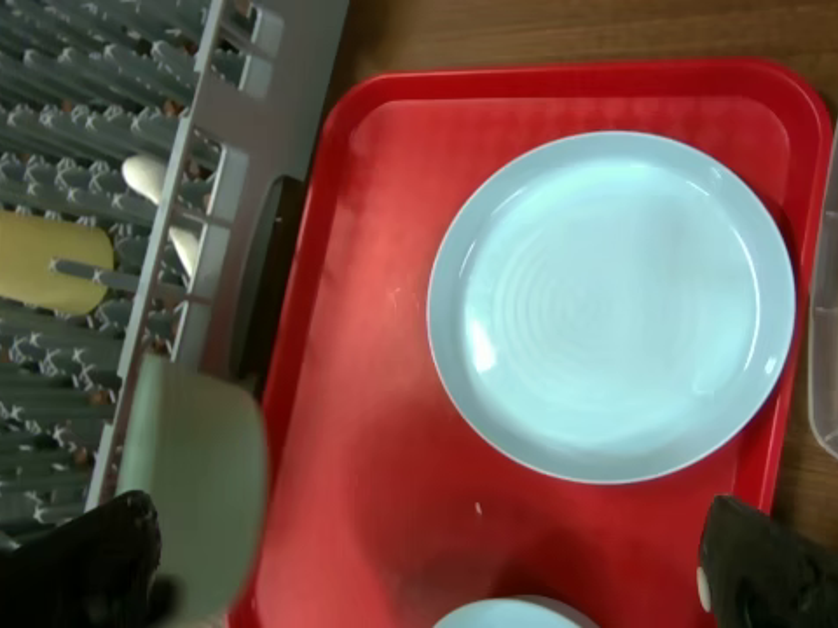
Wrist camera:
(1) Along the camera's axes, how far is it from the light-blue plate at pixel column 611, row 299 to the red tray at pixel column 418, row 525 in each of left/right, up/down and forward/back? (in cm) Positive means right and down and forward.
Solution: [-10.6, 13.5, 3.2]
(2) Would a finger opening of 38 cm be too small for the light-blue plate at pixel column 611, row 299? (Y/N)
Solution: N
